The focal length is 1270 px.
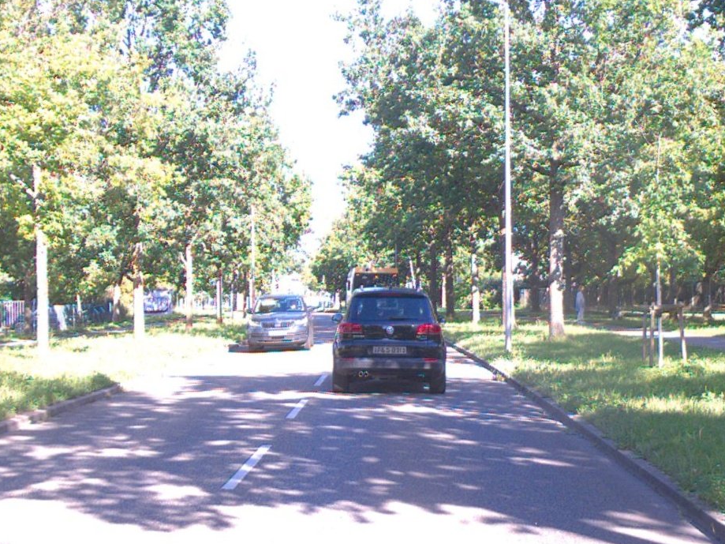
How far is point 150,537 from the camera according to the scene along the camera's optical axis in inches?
325

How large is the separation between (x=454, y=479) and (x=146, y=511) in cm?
279

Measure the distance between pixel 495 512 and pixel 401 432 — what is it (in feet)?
18.2

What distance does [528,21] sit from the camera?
3892 centimetres

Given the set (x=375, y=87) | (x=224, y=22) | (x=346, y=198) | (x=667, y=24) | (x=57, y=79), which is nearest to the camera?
(x=57, y=79)

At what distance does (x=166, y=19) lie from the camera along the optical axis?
40643 millimetres

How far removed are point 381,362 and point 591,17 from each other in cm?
1633

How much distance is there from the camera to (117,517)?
9101mm

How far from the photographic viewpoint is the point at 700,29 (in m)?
16.0

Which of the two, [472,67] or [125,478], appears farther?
[472,67]

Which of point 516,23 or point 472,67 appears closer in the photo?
point 516,23

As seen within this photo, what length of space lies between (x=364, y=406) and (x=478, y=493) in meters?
8.03

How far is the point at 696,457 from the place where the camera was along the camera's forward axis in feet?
32.7

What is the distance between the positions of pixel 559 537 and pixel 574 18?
1032 inches

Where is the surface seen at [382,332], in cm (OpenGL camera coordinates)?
(31, -87, -1950)

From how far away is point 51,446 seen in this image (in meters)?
14.2

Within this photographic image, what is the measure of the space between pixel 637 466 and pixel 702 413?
2620 millimetres

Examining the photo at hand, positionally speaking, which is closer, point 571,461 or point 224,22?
point 571,461

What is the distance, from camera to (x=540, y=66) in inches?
1383

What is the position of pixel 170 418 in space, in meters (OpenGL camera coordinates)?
(-2.53, -1.85, -16.98)

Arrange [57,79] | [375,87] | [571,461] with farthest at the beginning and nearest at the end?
[375,87] → [57,79] → [571,461]

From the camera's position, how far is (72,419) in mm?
17476

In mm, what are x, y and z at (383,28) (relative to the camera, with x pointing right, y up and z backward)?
(630, 6660, -36654)
